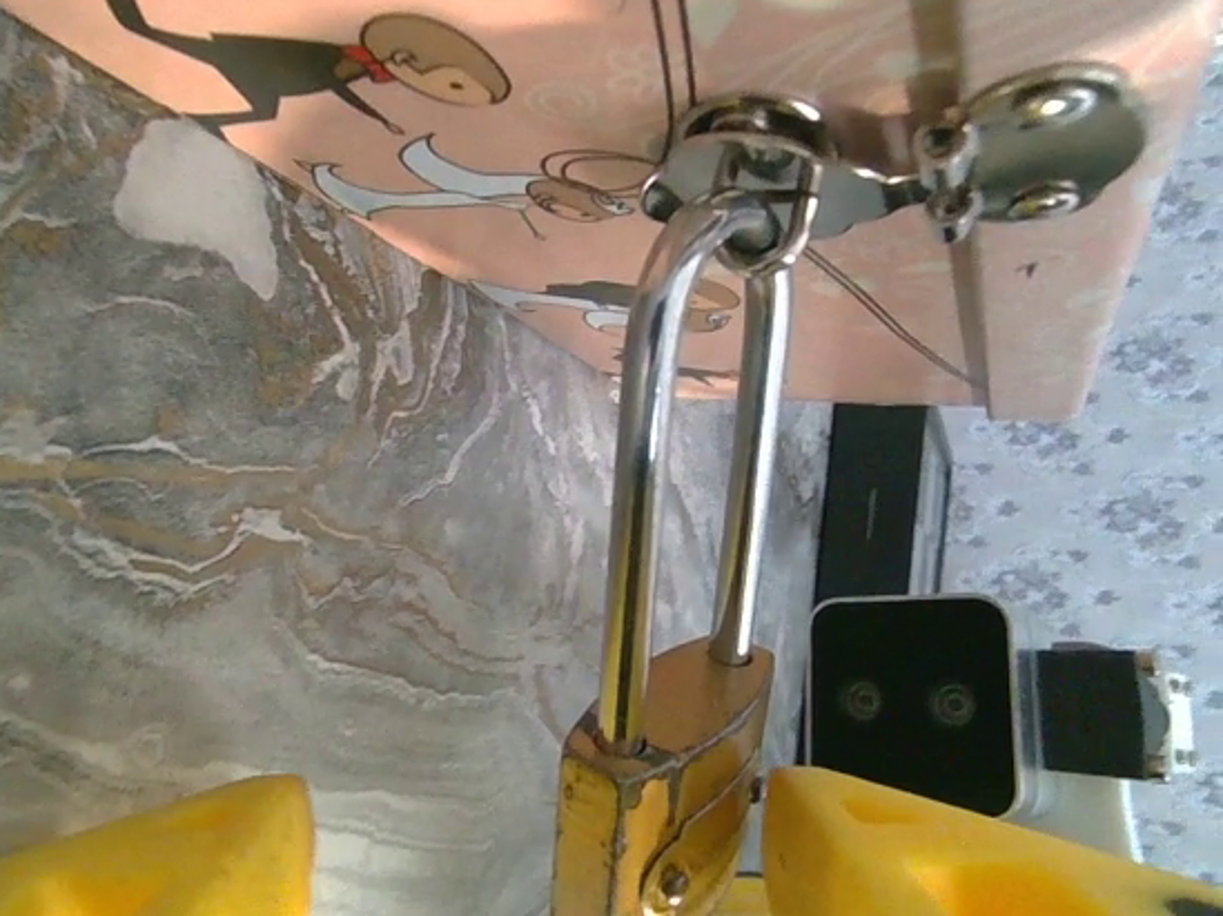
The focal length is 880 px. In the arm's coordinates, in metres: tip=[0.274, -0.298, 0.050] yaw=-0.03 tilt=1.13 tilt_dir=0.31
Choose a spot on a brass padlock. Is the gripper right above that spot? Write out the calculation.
Brass padlock: at (660, 756)
Where the gripper would land: (533, 818)
Offset right in the picture ≈ -0.003 m
Offset up in the picture ≈ 0.012 m
Picture right, in the arm's axes = (cos(yaw), sin(yaw)) = (cos(-0.03), sin(-0.03)) = (1.000, -0.030)
Picture up, in the arm's axes = (-sin(yaw), cos(yaw)) = (0.030, 1.000)
Move = offset right × picture right + offset up × picture up = -0.003 × (1.000, -0.030) + 0.012 × (0.030, 1.000) = (-0.003, 0.012) m
New position = tip + move = (0.274, -0.298) + (-0.003, 0.012) = (0.271, -0.286) m
Distance to move = √((-0.003)² + 0.012²) = 0.012 m
Lined up (within 0.02 m)? 0.012 < 0.02, so yes
